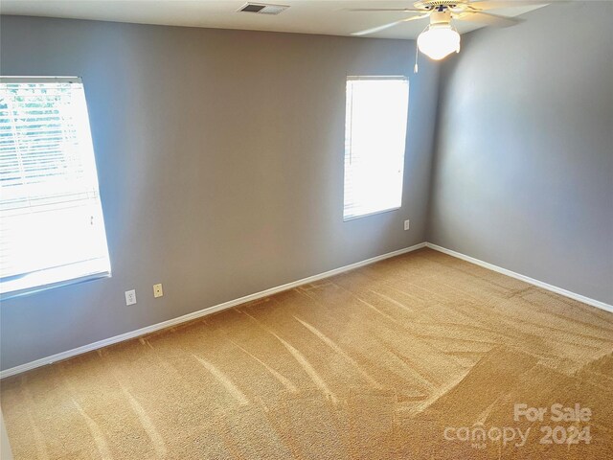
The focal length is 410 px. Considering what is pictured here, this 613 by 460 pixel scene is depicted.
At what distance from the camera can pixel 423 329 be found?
10.4 ft

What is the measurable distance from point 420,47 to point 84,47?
6.59ft

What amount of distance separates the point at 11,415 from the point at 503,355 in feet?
10.2

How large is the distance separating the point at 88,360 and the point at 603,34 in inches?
175

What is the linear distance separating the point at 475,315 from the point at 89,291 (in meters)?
2.95

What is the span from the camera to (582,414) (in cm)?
230

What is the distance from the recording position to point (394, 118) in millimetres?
4250

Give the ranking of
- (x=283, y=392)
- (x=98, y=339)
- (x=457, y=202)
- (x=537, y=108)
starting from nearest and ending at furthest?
1. (x=283, y=392)
2. (x=98, y=339)
3. (x=537, y=108)
4. (x=457, y=202)

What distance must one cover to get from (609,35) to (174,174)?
339 centimetres

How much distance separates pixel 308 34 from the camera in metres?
3.39

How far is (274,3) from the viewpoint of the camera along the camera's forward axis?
97.9 inches

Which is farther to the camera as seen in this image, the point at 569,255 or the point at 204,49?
the point at 569,255

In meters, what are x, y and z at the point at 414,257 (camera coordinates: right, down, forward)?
(1.21, 0.31, 4.62)

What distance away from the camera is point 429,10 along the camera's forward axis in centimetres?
211

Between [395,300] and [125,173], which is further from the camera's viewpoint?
[395,300]

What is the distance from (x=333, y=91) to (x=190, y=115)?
134 centimetres

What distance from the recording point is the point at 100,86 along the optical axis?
2633 millimetres

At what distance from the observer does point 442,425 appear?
2240 millimetres

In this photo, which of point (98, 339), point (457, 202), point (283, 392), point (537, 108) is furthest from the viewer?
point (457, 202)

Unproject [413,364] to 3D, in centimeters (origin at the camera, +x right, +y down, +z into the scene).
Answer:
(71, 90, 275)

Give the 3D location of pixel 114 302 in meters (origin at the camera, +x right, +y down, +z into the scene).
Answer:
(-1.41, 0.53, 3.01)

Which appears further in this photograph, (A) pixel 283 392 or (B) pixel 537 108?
(B) pixel 537 108

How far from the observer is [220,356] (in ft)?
9.46
